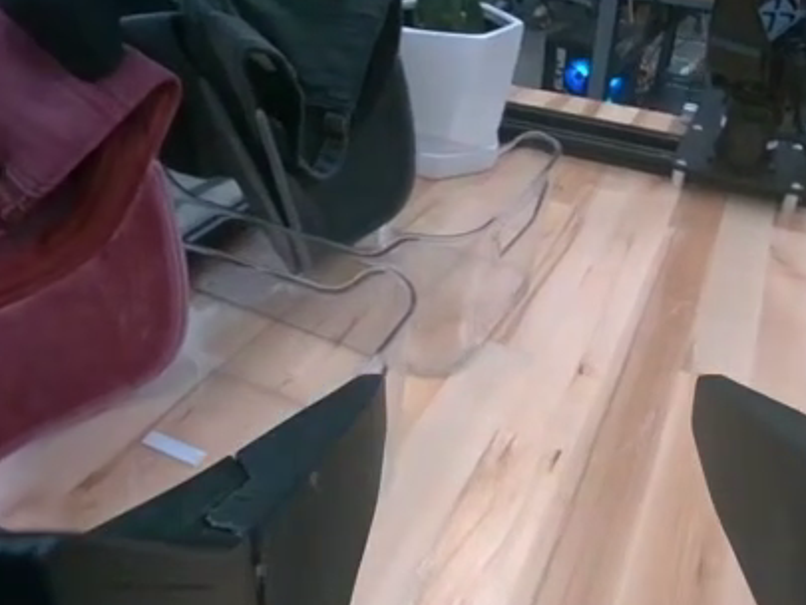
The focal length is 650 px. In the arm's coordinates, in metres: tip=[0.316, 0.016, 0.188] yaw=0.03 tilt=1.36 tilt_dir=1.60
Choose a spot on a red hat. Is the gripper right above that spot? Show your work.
Red hat: at (4, 269)
Going straight down, the gripper lands: below the picture
Offset right in the picture: about -0.248 m
Offset up in the picture: about 0.192 m
Picture right, in the arm's axes = (cos(yaw), sin(yaw)) = (cos(0.03), sin(0.03)) = (1.000, 0.030)
Picture up, in the arm's axes = (-sin(yaw), cos(yaw)) = (-0.030, 1.000)
Move = offset right * picture right + offset up * picture up = -0.248 * (1.000, 0.030) + 0.192 * (-0.030, 1.000) = (-0.254, 0.185) m
New position = tip + move = (0.316, 0.016) + (-0.254, 0.185) = (0.062, 0.201) m
Distance to move = sqrt((-0.254)^2 + 0.185^2) = 0.314 m
Lined up (within 0.02 m)? 0.314 >= 0.02, so no
